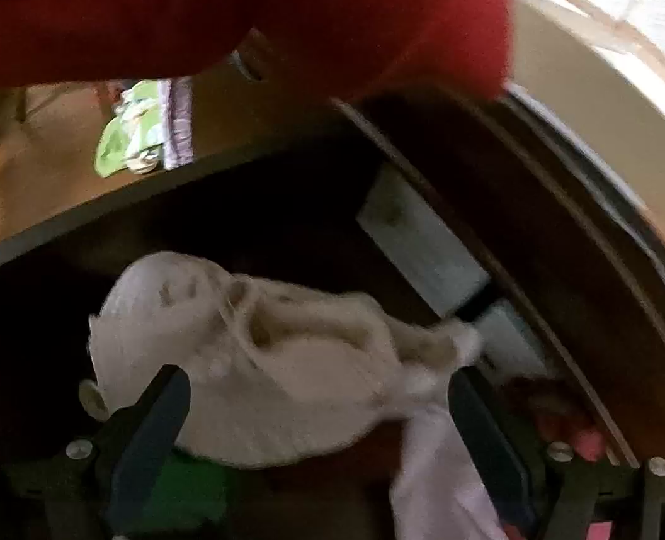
Query: Depth check: which is nearer the camera, the point at (500, 190) or the point at (32, 158)?
Result: point at (500, 190)
Query: How far does the point at (76, 137) lie from the point of view of this shot? [centimetres] Leave out the unit.
Result: 104
Query: camera to the point at (223, 526) distance pls
[centimetres] Leave out the unit.
Result: 13
